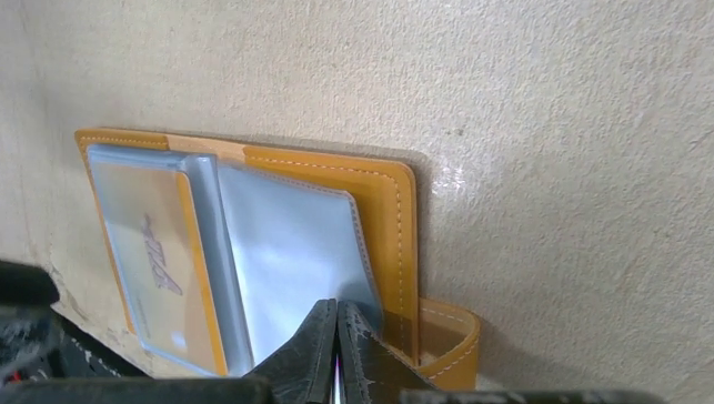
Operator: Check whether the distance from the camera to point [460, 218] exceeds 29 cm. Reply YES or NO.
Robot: NO
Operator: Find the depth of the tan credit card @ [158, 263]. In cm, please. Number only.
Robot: 18.8
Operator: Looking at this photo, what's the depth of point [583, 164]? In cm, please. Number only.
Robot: 10.4
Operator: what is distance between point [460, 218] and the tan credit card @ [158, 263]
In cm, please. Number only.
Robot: 12.5
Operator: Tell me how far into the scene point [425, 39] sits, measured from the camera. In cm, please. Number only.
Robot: 11.5
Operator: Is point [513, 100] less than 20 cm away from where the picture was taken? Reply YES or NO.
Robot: YES
